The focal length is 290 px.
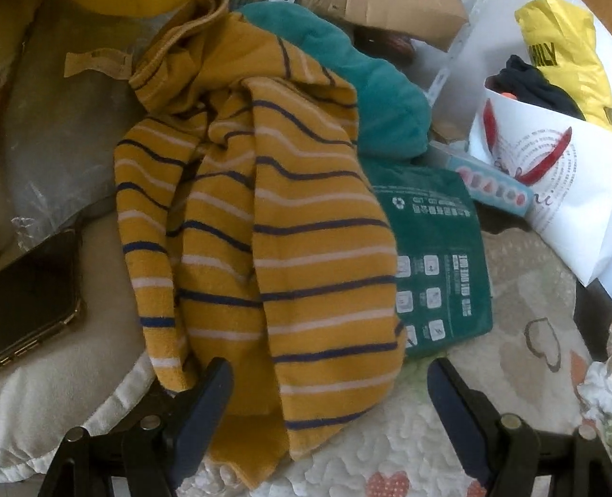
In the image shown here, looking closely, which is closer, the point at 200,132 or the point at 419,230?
the point at 200,132

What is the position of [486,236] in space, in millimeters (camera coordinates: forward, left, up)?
(380, -267, 24)

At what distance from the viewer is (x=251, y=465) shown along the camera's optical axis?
0.157m

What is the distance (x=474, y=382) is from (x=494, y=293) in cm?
17.4

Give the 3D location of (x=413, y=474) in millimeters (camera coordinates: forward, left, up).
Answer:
(185, -90, -193)

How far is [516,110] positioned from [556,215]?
8.39 inches

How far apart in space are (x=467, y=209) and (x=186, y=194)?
0.314 m

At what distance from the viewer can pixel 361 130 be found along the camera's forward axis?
0.299m

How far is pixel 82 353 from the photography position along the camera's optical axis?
117mm

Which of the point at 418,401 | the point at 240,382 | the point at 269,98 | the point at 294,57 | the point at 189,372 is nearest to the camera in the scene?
the point at 189,372

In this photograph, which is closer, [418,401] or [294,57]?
[294,57]

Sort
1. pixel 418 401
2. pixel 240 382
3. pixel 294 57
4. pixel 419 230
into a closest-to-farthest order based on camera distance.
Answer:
pixel 240 382, pixel 294 57, pixel 418 401, pixel 419 230

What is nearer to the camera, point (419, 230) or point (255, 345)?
point (255, 345)

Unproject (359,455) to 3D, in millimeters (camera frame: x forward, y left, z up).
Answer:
(191, -40, -167)

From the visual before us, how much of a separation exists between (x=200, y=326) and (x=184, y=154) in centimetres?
12.0

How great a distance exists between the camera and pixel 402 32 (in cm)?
41.5

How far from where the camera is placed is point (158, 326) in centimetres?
12.9

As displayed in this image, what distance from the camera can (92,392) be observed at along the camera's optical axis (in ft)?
0.366

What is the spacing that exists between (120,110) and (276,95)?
124 mm

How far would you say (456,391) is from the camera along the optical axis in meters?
0.078

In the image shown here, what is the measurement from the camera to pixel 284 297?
176 millimetres

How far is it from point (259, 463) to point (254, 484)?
0.018m

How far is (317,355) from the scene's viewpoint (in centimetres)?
16.4
